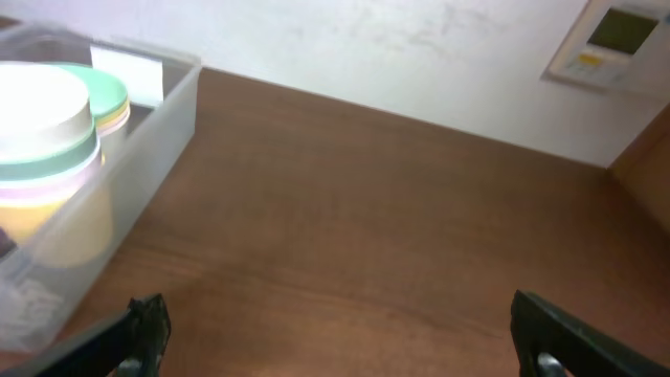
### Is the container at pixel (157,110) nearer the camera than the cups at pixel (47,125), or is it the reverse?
When the container at pixel (157,110) and the cups at pixel (47,125) are compared by distance to the camera, the closer is the cups.

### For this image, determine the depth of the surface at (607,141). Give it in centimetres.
The surface at (607,141) has a depth from the camera of 63.0 cm.

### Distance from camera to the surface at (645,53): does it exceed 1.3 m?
No.

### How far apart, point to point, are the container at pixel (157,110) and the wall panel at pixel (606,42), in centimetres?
The 3D distance between the container at pixel (157,110) and the wall panel at pixel (606,42) comes to 64.3 cm.

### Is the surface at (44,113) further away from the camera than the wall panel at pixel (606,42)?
No.

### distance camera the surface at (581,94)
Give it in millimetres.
The surface at (581,94) lies at roughly 583 mm from the camera.

